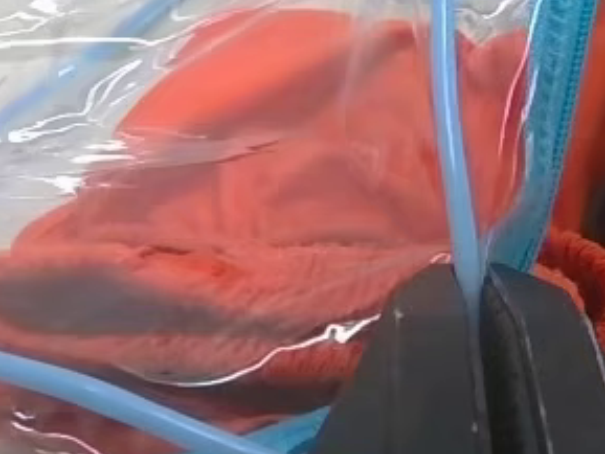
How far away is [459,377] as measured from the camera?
0.07m

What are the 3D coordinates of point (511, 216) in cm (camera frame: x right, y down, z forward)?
(2.6, -0.1, 10.1)

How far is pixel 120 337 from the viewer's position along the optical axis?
0.12 metres

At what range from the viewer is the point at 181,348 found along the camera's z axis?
11.8 centimetres

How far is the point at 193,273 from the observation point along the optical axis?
124mm

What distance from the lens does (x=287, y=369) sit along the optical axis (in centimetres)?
11.1

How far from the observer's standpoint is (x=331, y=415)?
0.07 metres

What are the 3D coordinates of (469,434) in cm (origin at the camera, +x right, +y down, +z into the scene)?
(1.3, 1.6, 6.3)

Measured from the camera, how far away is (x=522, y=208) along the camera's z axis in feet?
0.34

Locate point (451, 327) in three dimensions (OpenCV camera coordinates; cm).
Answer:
(1.4, 0.9, 7.7)

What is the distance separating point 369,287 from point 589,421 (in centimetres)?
5.1

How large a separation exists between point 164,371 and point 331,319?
25 millimetres

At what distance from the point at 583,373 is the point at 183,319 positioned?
6.5 cm

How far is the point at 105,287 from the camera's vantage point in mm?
126

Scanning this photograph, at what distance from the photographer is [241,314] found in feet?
0.38

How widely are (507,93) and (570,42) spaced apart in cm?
1.1
